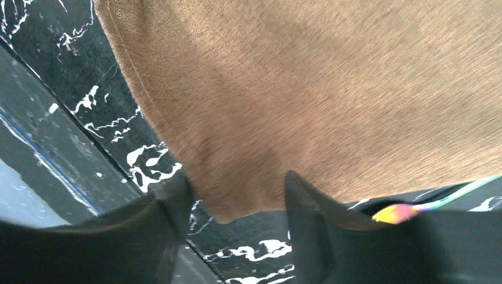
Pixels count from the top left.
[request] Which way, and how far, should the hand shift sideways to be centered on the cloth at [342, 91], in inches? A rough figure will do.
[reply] From here, 3 in to the right.
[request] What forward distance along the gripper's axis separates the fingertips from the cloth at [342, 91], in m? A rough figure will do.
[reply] The cloth at [342, 91]: 0.05 m.
